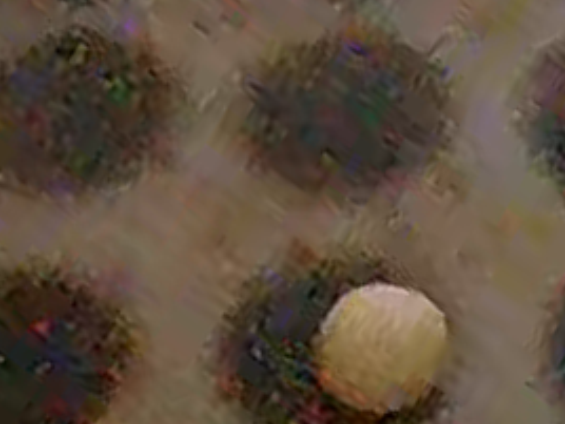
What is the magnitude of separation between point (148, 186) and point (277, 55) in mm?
86

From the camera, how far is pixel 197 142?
658 millimetres

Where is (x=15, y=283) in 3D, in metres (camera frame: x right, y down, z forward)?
(-0.097, 0.026, 0.602)

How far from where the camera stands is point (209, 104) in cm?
67.0

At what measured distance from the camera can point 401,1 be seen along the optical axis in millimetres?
707

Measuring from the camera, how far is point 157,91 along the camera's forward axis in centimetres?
66.8

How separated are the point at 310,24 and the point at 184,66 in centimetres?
6.1

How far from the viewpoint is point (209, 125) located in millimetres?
664

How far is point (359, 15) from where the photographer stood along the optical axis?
2.300 ft

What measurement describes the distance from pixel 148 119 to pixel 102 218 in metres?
0.05

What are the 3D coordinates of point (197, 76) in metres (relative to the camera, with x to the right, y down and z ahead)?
(-0.035, -0.055, 0.674)

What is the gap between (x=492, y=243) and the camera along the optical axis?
632 millimetres

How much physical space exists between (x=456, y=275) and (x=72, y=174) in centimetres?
15.3

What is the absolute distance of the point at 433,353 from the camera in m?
0.59

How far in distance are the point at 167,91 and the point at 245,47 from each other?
4.2 centimetres

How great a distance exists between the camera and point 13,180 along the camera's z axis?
62.8cm

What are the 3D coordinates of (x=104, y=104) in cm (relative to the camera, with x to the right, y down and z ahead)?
(-7.0, -4.3, 65.5)
